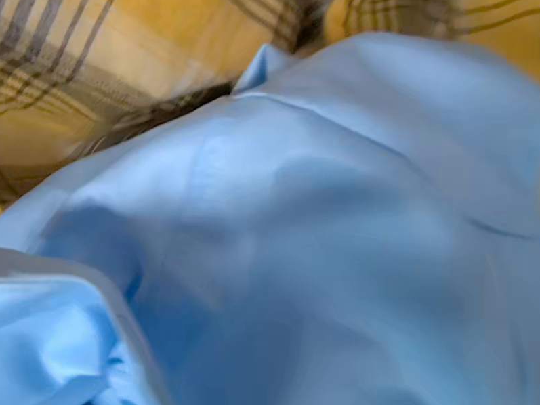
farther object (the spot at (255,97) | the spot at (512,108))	spot at (512,108)
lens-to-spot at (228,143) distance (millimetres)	151
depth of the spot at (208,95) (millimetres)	257
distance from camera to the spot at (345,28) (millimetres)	268
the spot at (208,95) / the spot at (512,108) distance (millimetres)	141
